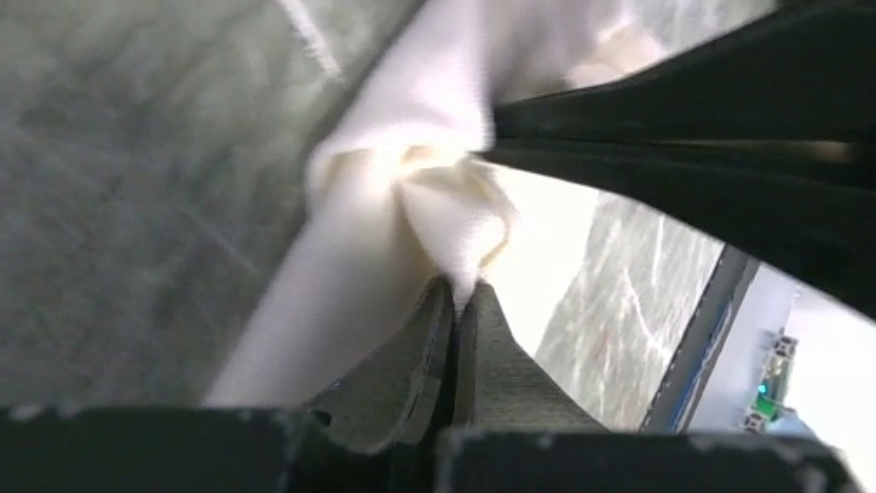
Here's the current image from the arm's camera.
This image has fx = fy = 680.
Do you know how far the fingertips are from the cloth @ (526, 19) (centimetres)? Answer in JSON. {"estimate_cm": 6.2}
